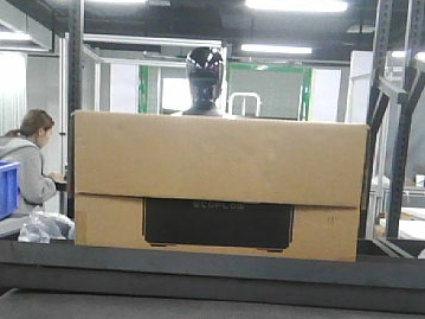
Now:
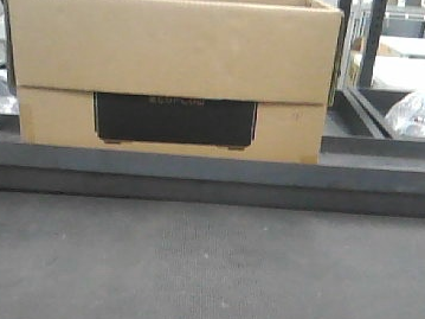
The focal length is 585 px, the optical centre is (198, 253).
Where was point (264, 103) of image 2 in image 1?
[300, 206]
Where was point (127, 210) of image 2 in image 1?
[170, 305]
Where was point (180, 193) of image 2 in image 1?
[221, 293]
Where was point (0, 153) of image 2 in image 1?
[54, 255]
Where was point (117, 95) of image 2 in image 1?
[165, 200]
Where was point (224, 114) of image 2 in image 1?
[262, 218]
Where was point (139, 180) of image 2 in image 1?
[181, 280]
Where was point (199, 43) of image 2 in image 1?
[238, 153]
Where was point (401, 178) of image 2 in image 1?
out of view
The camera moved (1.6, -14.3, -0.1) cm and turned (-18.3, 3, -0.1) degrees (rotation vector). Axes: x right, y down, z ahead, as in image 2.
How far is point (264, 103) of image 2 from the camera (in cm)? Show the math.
In image 1: (300, 206)
Lens distortion: small
Without the rotation = (300, 206) rotated by (18.3, -3, 0.1) degrees = (276, 7)
Parallax in y = 7 - 103 = -96 px
Pixels from centre = 7 - 253 = -246 px
Depth = (focal length * move down - pixels from centre * move ahead) / parallax = (585 * (-14.3) - (-246) * (-0.1)) / (-96) = (-8365.5 - 24.6) / (-96) = -8390.1 / (-96) = 87.4 cm
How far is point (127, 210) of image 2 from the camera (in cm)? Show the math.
In image 1: (170, 305)
Lens distortion: small
Without the rotation = (170, 305) rotated by (18.3, -3, 0.1) degrees = (138, 115)
Parallax in y = 115 - 210 = -95 px
Pixels from centre = 115 - 253 = -138 px
Depth = (focal length * move down - pixels from centre * move ahead) / parallax = (585 * (-14.3) - (-138) * (-0.1)) / (-95) = (-8365.5 - 13.8) / (-95) = -8379.3 / (-95) = 88.2 cm
